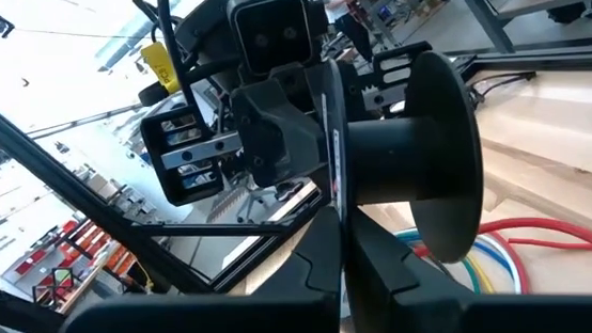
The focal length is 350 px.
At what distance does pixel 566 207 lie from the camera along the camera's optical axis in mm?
308

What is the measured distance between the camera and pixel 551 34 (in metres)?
2.11

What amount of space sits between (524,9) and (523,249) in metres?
1.79

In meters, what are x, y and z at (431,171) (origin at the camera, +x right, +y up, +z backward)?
(0.045, -0.002, -0.113)

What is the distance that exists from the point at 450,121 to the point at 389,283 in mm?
65

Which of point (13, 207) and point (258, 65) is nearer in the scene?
point (258, 65)

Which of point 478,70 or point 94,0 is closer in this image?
point 478,70

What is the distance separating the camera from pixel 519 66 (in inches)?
21.24

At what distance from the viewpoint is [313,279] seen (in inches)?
2.43

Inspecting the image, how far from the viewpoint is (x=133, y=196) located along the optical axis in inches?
187.14

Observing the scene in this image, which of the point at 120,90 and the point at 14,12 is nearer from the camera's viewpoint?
the point at 14,12

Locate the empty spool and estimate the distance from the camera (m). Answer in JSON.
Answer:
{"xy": [419, 173], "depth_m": 0.113}

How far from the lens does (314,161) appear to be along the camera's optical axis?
147mm

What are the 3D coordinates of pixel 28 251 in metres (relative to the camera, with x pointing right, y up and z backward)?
(-2.937, -0.934, -3.913)

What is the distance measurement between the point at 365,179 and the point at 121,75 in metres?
5.29

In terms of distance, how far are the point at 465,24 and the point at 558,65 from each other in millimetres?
3591

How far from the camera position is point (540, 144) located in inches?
15.41

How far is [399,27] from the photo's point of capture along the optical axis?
4.77 m
